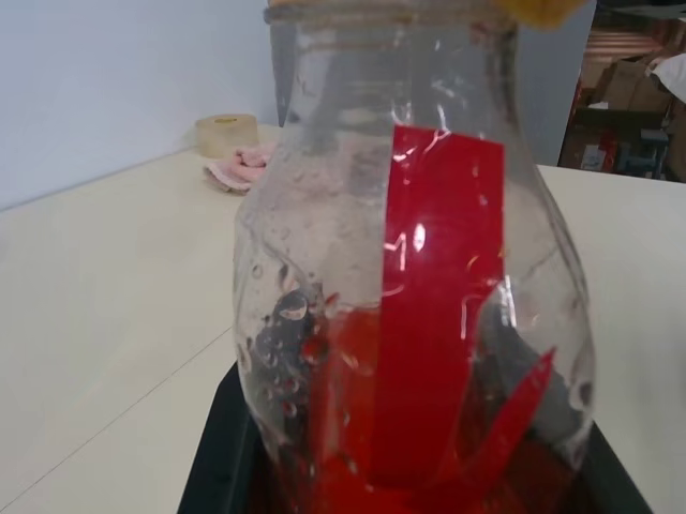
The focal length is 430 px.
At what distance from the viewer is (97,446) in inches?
9.52

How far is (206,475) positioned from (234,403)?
1.2 cm

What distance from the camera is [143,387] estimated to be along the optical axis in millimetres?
279

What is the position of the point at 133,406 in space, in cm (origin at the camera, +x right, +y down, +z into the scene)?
(-13.3, 9.3, 26.6)

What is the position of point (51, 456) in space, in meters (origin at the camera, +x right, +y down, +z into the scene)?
(-0.165, 0.111, 0.237)

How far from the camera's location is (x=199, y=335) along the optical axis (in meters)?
0.323

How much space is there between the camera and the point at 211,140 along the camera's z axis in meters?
0.686

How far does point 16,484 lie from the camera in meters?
0.224

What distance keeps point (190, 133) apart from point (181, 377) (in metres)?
0.591

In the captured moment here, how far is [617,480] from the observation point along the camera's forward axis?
2.54 inches

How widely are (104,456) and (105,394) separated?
0.158 feet

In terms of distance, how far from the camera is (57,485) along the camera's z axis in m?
0.223

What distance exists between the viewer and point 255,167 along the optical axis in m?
0.567

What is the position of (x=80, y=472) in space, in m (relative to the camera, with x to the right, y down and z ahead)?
(-0.143, 0.116, 0.228)

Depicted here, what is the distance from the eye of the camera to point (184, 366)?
0.296 meters
